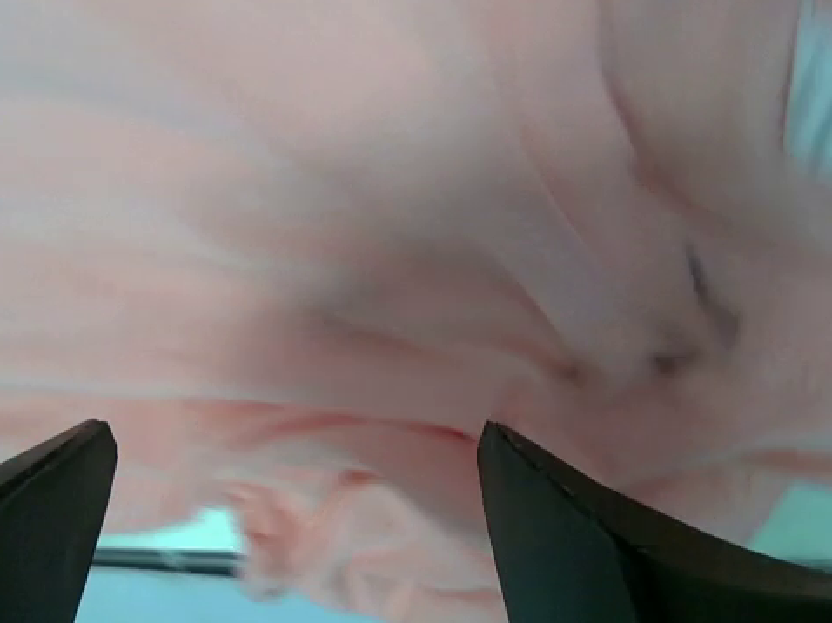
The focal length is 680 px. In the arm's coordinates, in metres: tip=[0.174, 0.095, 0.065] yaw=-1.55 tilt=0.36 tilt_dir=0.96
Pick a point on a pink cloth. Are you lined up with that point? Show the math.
Pink cloth: pixel (295, 207)
Spot straight below the gripper: (366, 288)
Offset right in the image ≈ -0.021 m
Offset up in the image ≈ 0.022 m
Image right, in the arm's axes = (cos(yaw), sin(yaw)) = (cos(-1.55), sin(-1.55)) = (0.021, -1.000)
Image up, in the arm's axes = (-sin(yaw), cos(yaw)) = (1.000, 0.021)
Move = offset right × image right + offset up × image up = -0.021 × (0.021, -1.000) + 0.022 × (1.000, 0.021) = (0.022, 0.021) m
New position = tip + move = (0.174, 0.095) + (0.022, 0.021) = (0.196, 0.116) m
Length of the move = √(0.022² + 0.021²) = 0.030 m
Lined up (within 0.02 m)? 0.030 ≥ 0.02, so no
